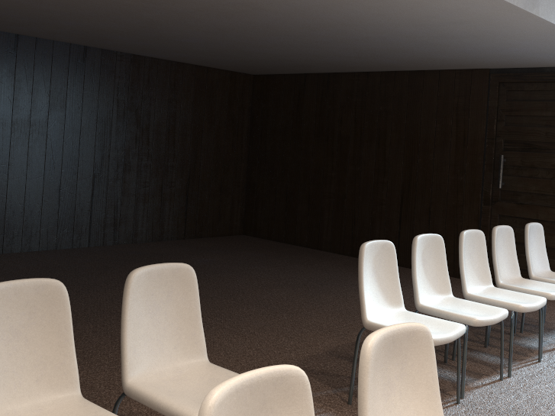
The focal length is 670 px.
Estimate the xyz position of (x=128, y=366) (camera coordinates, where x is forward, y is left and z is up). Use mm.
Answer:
(2706, 579, -613)

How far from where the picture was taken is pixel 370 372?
1.98m

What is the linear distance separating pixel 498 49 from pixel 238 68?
13.7ft

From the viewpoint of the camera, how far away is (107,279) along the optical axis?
6673 mm

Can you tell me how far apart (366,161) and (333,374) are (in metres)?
4.74

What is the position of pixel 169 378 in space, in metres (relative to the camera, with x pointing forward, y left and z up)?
(2.82, 0.44, -0.69)

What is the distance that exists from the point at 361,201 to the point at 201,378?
6.19 meters

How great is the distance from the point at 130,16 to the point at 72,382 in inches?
157

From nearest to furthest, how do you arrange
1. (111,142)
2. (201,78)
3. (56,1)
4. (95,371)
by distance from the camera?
(95,371) → (56,1) → (111,142) → (201,78)

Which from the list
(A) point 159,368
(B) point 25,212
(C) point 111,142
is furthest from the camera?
(C) point 111,142

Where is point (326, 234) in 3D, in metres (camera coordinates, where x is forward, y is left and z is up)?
(9.23, -0.67, -0.36)

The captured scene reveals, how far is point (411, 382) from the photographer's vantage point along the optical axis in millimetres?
2188

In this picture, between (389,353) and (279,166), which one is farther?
(279,166)

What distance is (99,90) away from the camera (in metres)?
8.25

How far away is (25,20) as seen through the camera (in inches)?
251

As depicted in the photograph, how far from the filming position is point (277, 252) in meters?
8.94

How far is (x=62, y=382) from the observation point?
2518 millimetres

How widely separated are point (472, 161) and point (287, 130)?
2.95 metres

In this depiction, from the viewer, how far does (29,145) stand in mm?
7697

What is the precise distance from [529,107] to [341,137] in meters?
2.60

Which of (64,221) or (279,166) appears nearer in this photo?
(64,221)

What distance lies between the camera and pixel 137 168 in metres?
8.80

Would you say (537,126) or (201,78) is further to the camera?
(201,78)
